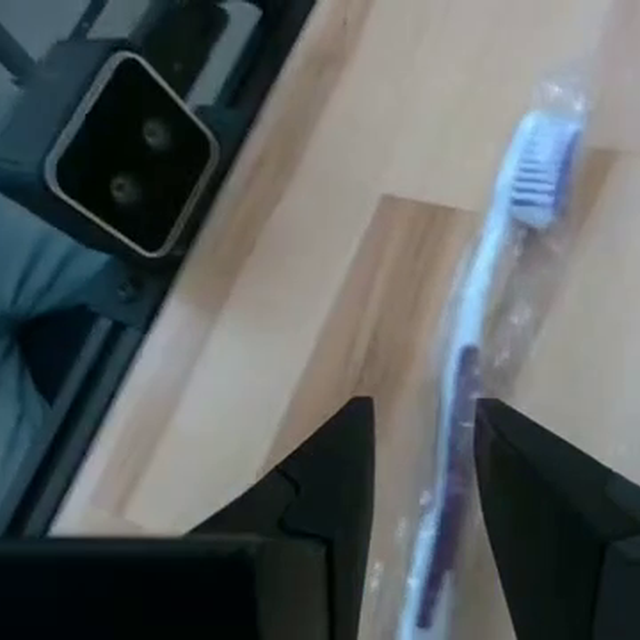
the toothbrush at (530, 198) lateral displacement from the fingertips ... 29 mm to the right
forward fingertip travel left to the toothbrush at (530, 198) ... 46 mm
